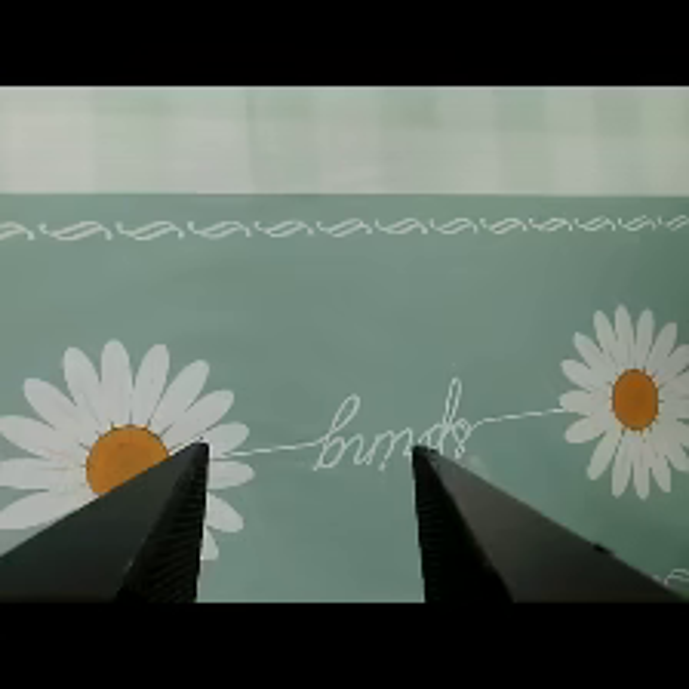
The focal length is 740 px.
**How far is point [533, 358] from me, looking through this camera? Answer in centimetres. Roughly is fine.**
44cm

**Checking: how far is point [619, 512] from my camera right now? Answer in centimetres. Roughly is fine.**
46cm

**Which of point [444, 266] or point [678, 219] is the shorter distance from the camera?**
Point [444, 266]

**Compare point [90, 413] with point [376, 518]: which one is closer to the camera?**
Point [90, 413]

